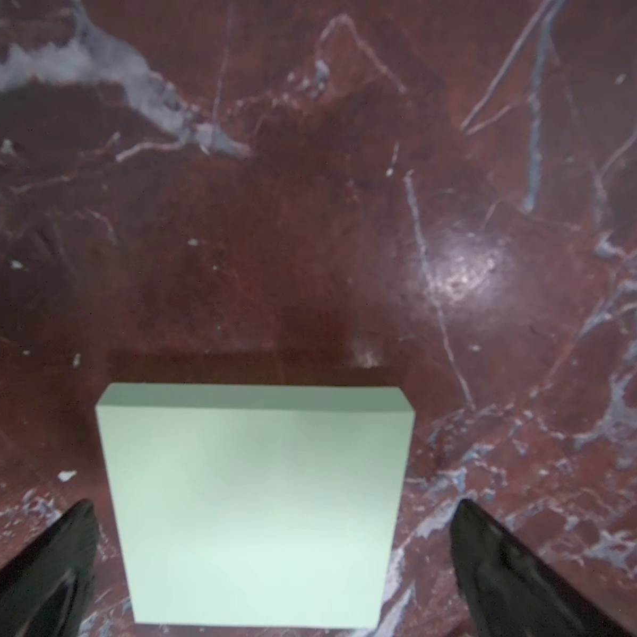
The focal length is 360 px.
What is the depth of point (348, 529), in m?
0.100
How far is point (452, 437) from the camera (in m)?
0.100
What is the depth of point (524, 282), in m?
0.085
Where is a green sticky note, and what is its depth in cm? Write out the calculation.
Location: (257, 479)
Edge pixels: (113, 504), (397, 508)
Size in the image = √((397 - 113)² + (508 - 504)²) = 284 px
Actual size ≈ 7.7 cm
Depth = focal length · actual size / size in the image = 360 · 7.7 / 284 = 9.8 cm
